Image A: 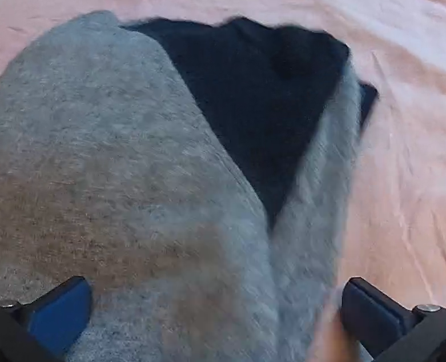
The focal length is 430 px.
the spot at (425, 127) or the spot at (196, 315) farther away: The spot at (425, 127)
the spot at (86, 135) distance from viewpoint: 170 mm
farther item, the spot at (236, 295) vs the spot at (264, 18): The spot at (264, 18)
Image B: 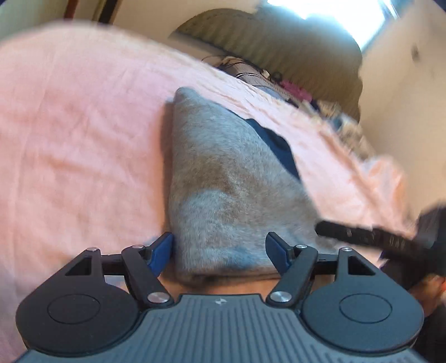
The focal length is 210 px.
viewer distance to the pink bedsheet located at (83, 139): 166 mm
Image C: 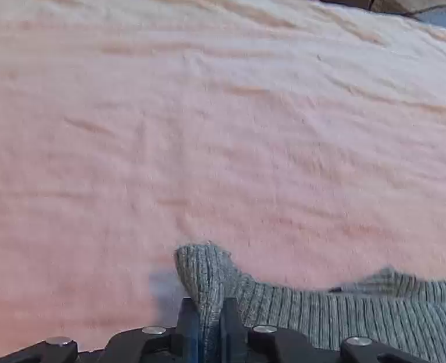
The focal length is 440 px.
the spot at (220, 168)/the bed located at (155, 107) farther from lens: The bed located at (155, 107)
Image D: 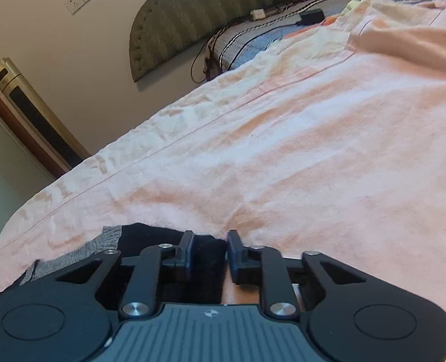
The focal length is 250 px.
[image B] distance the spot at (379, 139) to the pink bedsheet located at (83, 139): 2461 mm
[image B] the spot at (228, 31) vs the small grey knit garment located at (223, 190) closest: The small grey knit garment located at (223, 190)
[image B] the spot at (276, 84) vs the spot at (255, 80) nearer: The spot at (255, 80)
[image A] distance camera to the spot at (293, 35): 223 mm
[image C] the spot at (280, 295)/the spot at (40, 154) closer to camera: The spot at (280, 295)
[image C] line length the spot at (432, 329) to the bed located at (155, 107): 203 mm
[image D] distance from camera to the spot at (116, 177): 315 mm
